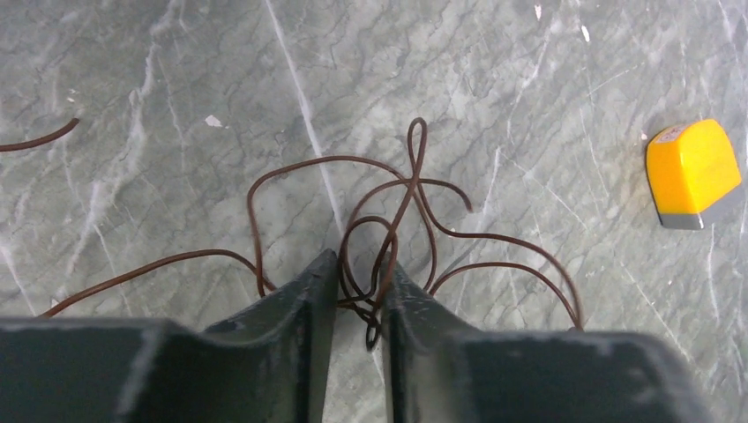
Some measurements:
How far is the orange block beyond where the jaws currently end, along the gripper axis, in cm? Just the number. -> 6
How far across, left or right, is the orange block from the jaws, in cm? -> 17 to the right
